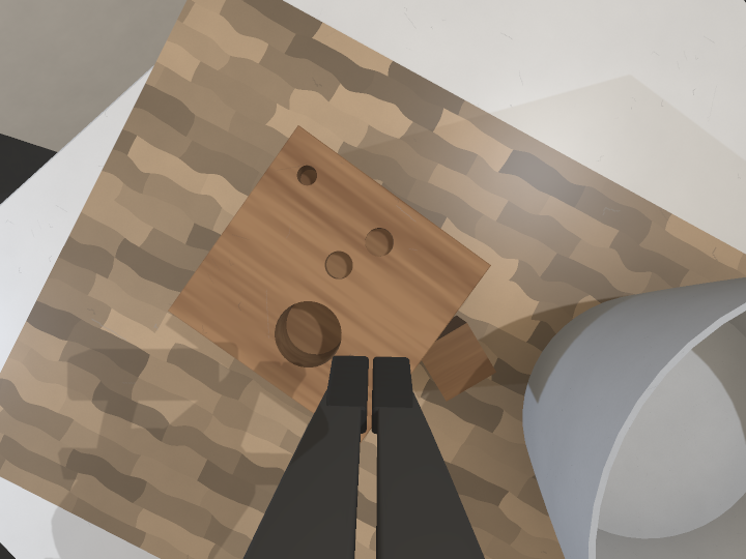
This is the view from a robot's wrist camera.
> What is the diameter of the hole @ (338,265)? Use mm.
13
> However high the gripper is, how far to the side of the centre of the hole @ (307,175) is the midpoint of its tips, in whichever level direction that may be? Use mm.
69
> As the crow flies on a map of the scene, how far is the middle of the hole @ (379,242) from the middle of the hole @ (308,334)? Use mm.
52
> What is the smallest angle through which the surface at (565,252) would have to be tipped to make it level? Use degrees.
0
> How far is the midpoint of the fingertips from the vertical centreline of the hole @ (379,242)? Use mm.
34
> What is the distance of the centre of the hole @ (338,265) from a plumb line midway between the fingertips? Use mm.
28
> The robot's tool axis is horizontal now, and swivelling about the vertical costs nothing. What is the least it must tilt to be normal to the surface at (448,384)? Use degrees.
90
